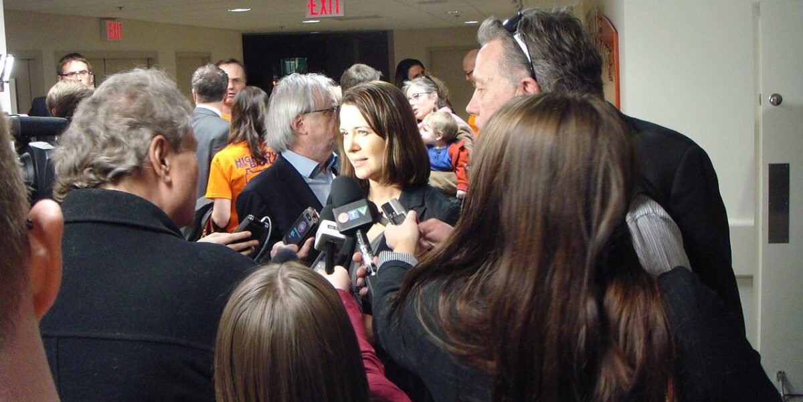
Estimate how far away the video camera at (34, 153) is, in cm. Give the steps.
Opposite edges: (33, 116), (33, 204)
True span ≈ 26.1 cm
Apparent span = 204 - 116 = 88 px
Focal length ≈ 740 px
Distance = focal length · true span / apparent span = 740 · 26.1 / 88 = 219.5 cm
